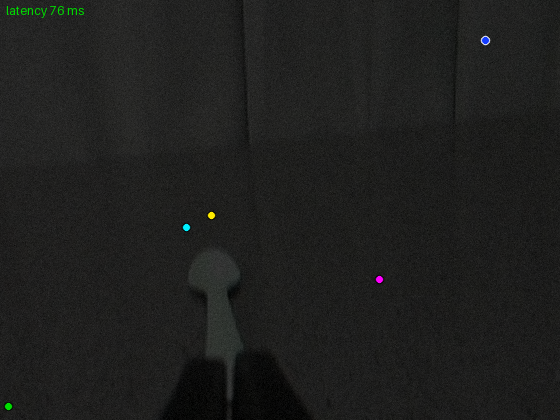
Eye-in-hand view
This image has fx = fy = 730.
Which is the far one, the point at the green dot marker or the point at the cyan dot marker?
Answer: The point at the cyan dot marker, by depth.
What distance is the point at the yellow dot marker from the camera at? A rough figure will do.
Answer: 586 millimeters from the camera.
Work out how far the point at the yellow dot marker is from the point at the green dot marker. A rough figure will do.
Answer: My estimate is 266 millimeters.
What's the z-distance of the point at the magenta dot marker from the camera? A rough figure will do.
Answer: Its depth is about 459 millimeters.
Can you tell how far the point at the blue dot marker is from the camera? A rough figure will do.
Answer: The depth is 800 millimeters.
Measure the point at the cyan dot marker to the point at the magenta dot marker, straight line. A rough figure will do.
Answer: Roughly 175 millimeters in a straight line.
